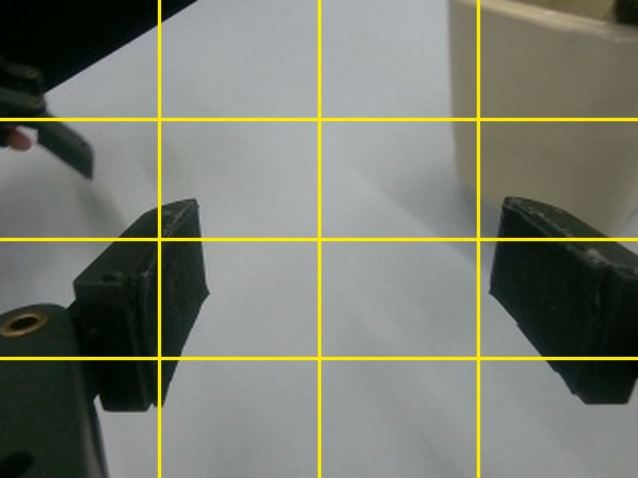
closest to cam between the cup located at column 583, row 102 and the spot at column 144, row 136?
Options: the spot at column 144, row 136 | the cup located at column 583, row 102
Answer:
the cup located at column 583, row 102
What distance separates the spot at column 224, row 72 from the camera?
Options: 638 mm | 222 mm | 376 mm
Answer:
376 mm
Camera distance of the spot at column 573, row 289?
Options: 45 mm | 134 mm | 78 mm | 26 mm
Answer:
78 mm
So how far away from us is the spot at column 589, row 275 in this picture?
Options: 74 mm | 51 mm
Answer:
74 mm
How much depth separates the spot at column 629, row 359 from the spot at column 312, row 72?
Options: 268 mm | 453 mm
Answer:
268 mm
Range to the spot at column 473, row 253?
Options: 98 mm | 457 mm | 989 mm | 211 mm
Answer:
211 mm
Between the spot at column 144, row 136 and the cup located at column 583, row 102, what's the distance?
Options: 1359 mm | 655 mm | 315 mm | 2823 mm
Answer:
315 mm
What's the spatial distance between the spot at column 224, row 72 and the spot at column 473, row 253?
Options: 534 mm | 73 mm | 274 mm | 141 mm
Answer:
274 mm
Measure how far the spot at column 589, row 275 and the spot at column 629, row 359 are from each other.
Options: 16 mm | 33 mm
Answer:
16 mm
